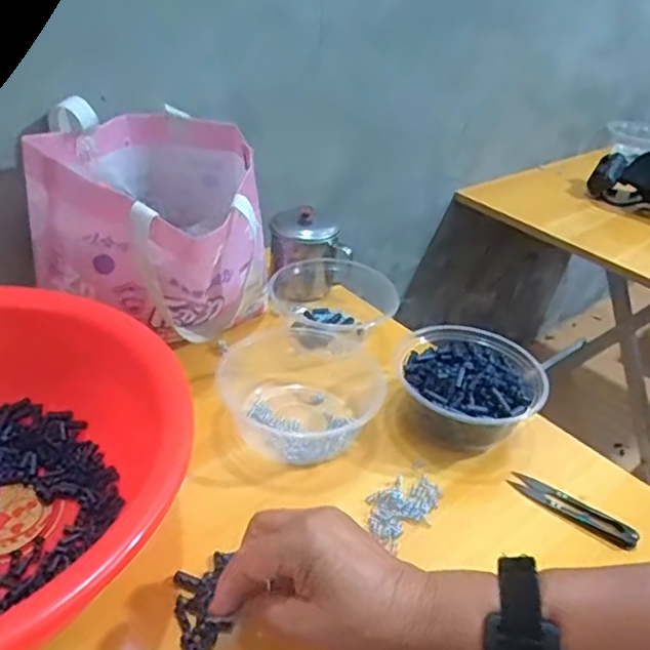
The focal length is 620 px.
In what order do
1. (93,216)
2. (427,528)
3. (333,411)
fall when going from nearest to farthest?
1. (427,528)
2. (93,216)
3. (333,411)

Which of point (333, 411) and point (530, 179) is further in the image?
point (530, 179)

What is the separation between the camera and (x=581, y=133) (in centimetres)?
115.4

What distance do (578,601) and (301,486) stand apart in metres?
0.240

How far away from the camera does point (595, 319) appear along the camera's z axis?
1598 mm

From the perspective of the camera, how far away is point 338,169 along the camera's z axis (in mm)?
786

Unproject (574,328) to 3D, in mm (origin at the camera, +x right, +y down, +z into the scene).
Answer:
(615, 9, 1516)

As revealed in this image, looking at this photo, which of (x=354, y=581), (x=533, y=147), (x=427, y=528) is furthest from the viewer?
(x=533, y=147)

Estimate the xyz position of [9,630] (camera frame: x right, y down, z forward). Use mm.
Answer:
(-149, 144, 290)

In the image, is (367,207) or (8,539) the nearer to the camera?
(8,539)

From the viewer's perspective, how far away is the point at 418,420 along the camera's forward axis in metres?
0.550

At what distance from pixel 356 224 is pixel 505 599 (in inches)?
24.08

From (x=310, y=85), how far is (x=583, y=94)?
646 millimetres

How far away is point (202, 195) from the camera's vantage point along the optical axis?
66.9cm

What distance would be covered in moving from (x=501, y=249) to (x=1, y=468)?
39.97 inches

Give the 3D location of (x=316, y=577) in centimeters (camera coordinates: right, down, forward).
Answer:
(-0.5, 13.8, 33.5)

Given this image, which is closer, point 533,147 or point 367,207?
point 367,207

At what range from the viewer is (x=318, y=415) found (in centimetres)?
56.6

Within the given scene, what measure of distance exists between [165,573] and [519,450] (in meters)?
0.313

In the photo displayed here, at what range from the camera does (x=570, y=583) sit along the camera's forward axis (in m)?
0.317

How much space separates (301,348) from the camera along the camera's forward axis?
63.7cm

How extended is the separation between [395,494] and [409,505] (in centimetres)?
1.6

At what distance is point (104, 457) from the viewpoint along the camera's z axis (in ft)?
1.587
